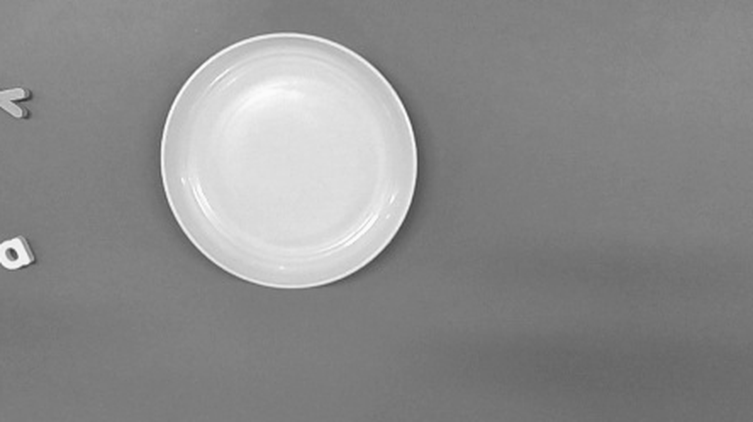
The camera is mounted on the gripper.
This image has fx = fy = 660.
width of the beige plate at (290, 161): 20.0 cm
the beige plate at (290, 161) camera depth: 52.9 cm
